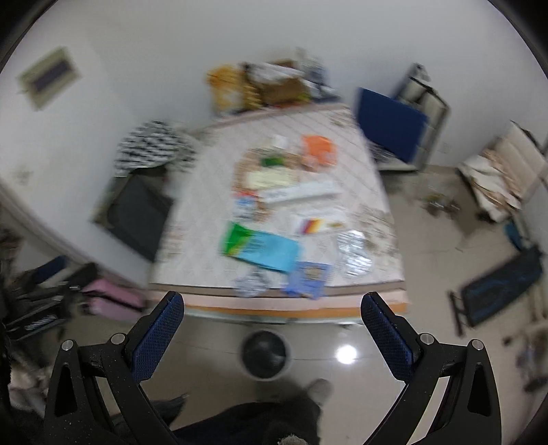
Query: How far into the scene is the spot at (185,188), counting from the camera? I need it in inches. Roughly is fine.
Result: 30 inches
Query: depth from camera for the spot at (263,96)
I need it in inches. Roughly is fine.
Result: 37 inches
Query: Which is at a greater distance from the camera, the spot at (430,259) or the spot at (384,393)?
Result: the spot at (430,259)
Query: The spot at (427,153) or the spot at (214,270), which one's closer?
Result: the spot at (214,270)
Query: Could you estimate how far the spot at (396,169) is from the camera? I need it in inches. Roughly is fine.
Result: 40 inches
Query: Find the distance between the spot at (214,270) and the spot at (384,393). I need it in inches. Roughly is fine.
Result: 45 inches
